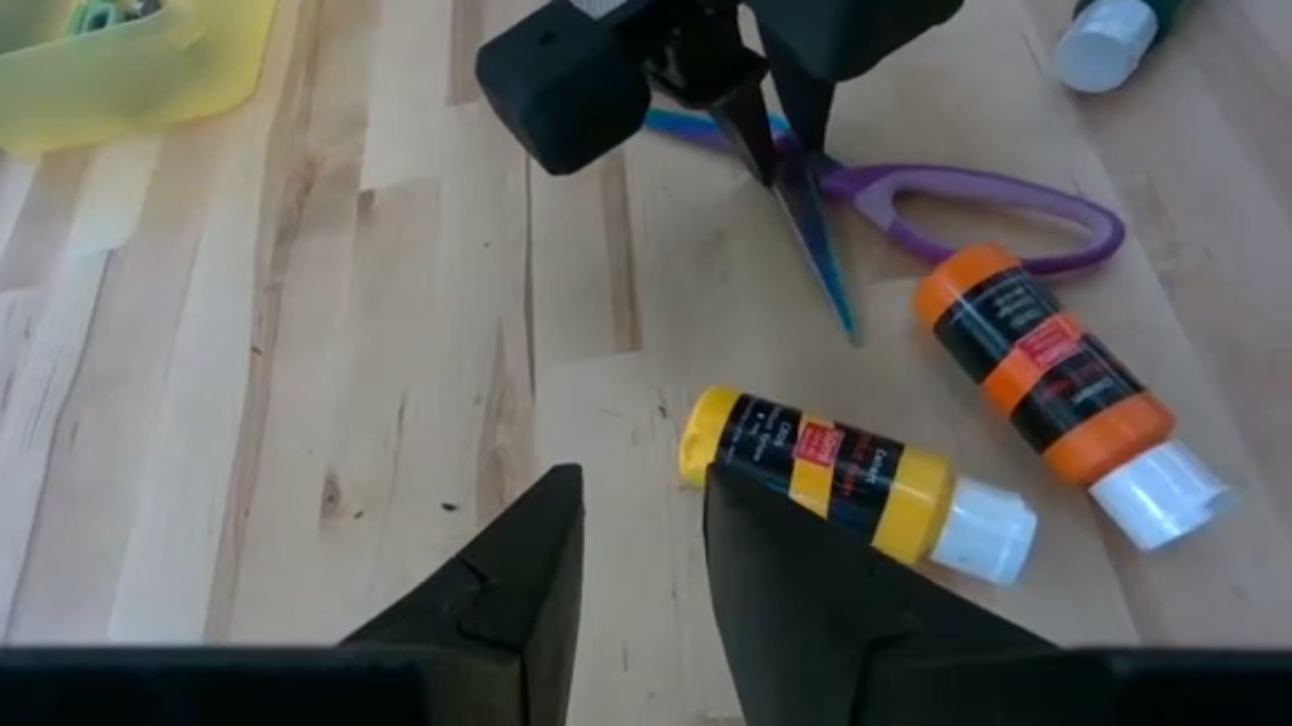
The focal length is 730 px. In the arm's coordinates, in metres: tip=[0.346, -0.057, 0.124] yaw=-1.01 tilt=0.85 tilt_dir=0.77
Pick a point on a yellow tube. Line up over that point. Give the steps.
Yellow tube: pixel (879, 488)
Spot straight below the gripper: (714, 623)
Offset right in the picture ≈ 0.051 m
Offset up in the picture ≈ 0.029 m
Picture right, in the arm's axes = (cos(yaw), sin(yaw)) = (cos(-1.01), sin(-1.01)) = (0.532, -0.847)
Picture up, in the arm's axes = (-sin(yaw), cos(yaw)) = (0.847, 0.532)
Move = offset right × picture right + offset up × picture up = 0.051 × (0.532, -0.847) + 0.029 × (0.847, 0.532) = (0.052, -0.028) m
New position = tip + move = (0.346, -0.057) + (0.052, -0.028) = (0.398, -0.085) m
Length of the move = √(0.052² + (-0.028)²) = 0.059 m
Lined up before the move (within 0.02 m)? 0.059 ≥ 0.02, so no
